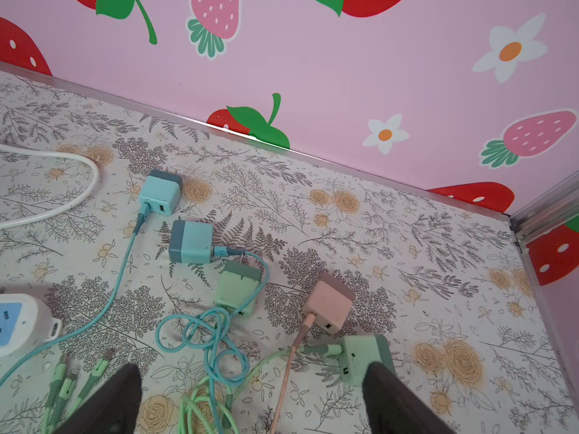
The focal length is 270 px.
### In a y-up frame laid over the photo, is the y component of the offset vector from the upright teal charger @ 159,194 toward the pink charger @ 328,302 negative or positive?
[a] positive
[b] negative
[b] negative

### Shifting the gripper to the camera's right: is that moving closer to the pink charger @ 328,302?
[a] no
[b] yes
[b] yes

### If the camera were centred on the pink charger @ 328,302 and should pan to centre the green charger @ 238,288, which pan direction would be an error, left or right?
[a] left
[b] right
[b] right

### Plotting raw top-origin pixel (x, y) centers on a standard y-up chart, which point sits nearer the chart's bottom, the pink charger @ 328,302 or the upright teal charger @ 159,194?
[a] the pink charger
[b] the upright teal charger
[b] the upright teal charger

